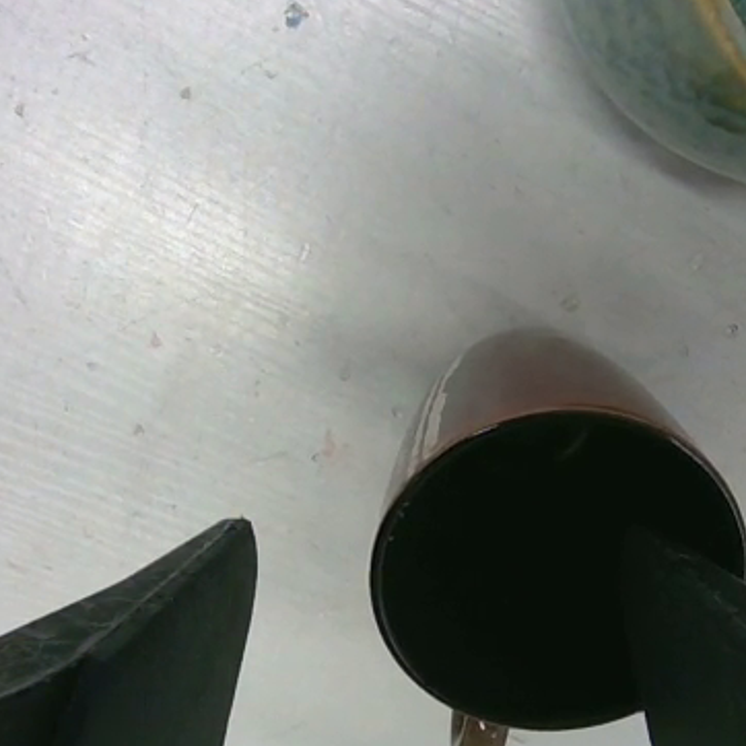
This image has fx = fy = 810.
If the robot was trying to centre the glossy brown mug at 536,454, did its aim overshoot to the left?
A. yes B. no
-> A.
In a right-to-left scan of the image, is the glossy brown mug at 536,454 met before or after the midpoint?
A. after B. before
-> B.
